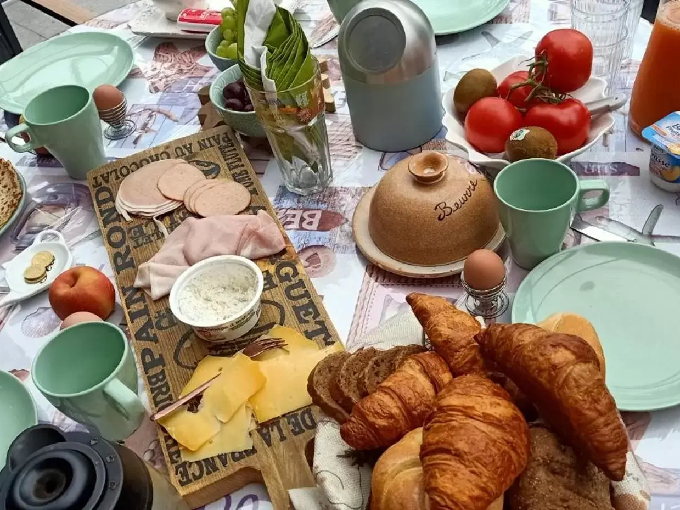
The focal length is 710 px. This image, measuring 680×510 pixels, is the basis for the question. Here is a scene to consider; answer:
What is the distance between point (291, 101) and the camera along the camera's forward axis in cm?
102

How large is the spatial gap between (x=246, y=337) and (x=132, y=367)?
0.47ft

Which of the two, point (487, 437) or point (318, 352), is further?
point (318, 352)

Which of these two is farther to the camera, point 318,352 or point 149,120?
point 149,120

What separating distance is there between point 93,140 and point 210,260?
1.31 ft

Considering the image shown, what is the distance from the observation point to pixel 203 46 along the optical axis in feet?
4.99

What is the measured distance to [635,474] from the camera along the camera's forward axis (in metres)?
0.65

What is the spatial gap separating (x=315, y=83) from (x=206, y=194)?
0.25 meters

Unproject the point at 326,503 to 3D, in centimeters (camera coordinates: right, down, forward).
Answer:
(-1, 24, 69)

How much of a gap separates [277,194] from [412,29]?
1.10 ft

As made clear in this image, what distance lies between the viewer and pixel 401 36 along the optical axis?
3.38ft

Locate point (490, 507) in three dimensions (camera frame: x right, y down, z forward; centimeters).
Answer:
(13, 21, 59)

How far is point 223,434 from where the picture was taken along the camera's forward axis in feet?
2.64

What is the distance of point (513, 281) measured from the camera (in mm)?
922

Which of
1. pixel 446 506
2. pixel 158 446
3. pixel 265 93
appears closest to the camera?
pixel 446 506

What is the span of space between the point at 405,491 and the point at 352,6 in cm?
102

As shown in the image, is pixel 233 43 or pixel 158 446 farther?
pixel 233 43

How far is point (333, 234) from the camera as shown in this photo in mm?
1065

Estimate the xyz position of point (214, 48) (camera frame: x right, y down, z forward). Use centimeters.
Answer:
(-23, -39, 135)

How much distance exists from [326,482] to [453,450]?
18 cm

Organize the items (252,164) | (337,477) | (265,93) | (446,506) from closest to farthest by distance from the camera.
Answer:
1. (446,506)
2. (337,477)
3. (265,93)
4. (252,164)

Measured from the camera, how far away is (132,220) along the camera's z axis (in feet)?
3.70

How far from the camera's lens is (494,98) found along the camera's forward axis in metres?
1.05
